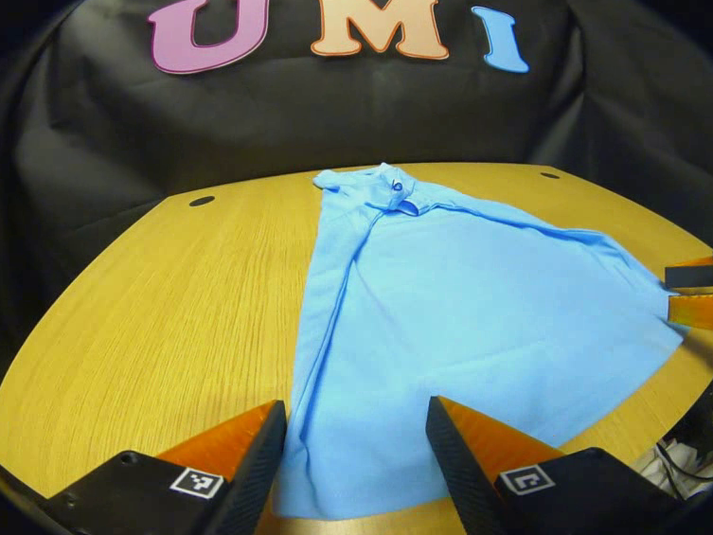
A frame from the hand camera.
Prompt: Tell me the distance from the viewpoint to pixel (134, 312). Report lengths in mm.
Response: Around 245mm

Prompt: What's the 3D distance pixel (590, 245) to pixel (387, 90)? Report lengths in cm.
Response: Around 57.7cm

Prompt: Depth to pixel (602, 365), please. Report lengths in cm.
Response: Around 15.2cm

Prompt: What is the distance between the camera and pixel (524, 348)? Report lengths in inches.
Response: Around 7.0in

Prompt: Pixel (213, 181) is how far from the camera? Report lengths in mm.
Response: Around 648mm

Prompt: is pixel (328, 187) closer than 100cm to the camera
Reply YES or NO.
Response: YES

